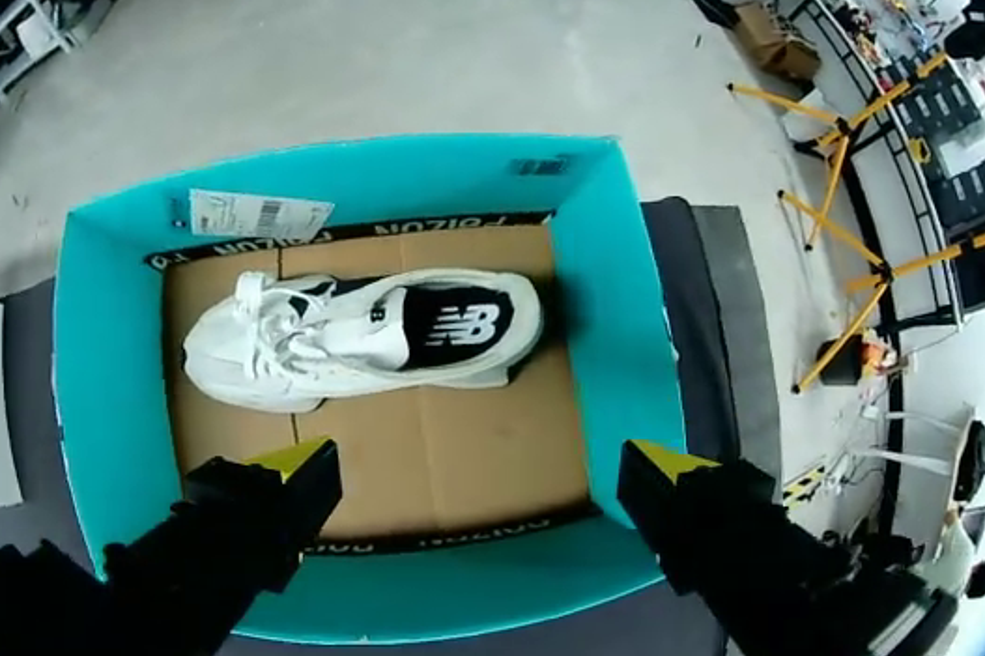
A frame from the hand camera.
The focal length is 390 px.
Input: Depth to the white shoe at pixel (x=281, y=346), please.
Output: approx. 23.4cm
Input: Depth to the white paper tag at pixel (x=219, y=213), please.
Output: approx. 23.5cm
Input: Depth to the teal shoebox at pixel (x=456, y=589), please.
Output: approx. 20.3cm
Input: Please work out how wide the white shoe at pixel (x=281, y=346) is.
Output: approx. 7.2cm
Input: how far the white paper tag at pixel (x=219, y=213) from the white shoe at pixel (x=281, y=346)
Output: approx. 11.0cm
